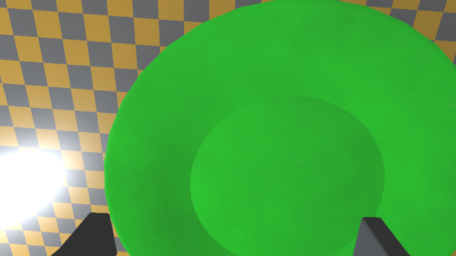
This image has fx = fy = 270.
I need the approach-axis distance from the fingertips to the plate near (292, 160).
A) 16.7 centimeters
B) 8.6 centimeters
B)

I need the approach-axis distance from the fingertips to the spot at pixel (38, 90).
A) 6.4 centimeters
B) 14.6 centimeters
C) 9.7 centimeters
C)

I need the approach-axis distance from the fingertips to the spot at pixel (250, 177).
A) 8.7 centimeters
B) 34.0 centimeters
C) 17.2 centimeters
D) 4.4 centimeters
A)

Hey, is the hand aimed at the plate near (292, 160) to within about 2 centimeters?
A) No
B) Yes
A)

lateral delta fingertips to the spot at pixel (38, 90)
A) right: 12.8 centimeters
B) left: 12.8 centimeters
B)

